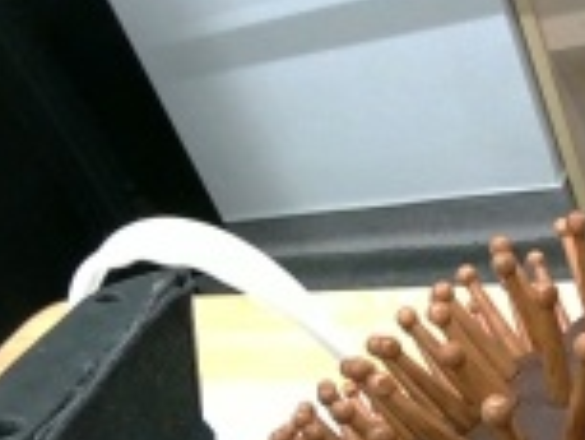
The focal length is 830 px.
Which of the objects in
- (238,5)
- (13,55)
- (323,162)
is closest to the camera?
(13,55)

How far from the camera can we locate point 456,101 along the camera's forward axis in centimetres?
143.9

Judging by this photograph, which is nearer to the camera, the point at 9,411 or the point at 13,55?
the point at 9,411

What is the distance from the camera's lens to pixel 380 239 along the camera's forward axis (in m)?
1.707

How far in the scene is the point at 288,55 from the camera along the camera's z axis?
5.098 feet

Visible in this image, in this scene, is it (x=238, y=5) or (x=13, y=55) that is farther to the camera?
(x=238, y=5)

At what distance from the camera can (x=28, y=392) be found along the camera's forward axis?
79 millimetres

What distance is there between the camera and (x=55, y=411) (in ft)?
0.248

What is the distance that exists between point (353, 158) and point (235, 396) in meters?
1.262

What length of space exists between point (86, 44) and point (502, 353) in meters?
1.427

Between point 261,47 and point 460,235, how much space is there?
0.512 meters

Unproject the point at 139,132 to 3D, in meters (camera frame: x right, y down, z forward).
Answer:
(-0.252, -0.149, 1.500)

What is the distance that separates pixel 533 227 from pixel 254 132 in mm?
587

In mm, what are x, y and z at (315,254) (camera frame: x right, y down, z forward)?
(57, 74, 1779)

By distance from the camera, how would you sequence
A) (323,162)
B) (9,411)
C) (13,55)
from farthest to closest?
(323,162) → (13,55) → (9,411)

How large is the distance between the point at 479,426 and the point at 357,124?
59.57 inches

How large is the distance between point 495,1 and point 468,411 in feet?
4.301

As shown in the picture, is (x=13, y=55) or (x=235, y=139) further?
(x=235, y=139)

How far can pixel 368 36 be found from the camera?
4.742 feet

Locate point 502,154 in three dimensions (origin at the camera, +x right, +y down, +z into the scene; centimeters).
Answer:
(38.0, -11.7, 146.1)

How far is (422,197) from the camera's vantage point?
5.279ft

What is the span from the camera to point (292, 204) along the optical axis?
5.849ft

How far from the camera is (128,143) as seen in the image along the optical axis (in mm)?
1524
